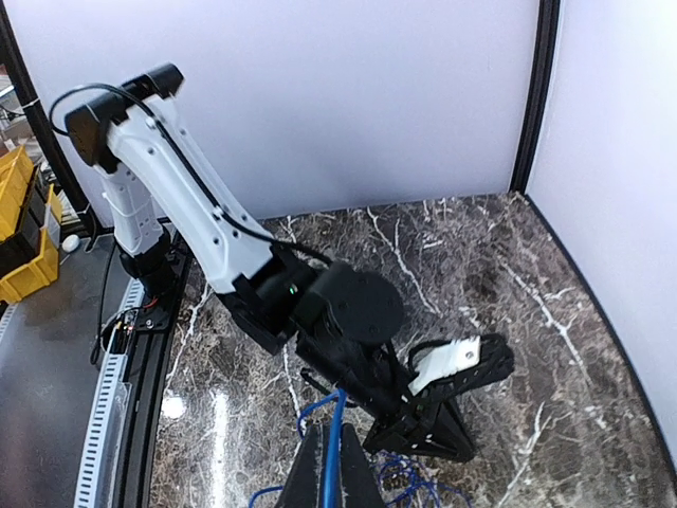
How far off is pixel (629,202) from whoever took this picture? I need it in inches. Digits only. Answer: 16.6
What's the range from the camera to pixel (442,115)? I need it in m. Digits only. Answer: 0.654
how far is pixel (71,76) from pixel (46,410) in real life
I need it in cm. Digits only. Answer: 60.7
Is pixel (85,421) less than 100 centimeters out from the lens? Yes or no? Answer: yes
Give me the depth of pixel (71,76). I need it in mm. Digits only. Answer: 517
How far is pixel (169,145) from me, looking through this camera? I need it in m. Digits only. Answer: 0.275
